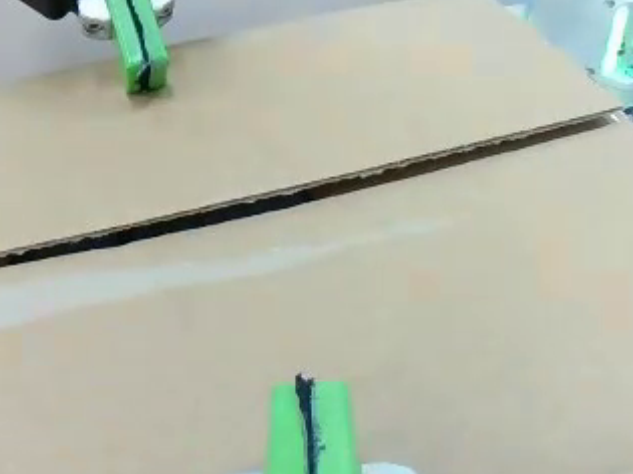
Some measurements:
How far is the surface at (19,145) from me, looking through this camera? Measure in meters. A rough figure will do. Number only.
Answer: 0.23
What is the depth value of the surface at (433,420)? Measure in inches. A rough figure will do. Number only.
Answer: 6
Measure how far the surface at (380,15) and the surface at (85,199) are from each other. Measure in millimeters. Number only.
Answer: 149
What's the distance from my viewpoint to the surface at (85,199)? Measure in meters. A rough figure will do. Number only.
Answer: 0.21
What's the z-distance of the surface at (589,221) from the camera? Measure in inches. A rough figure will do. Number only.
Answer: 8
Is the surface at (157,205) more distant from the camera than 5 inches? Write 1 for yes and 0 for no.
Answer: 1
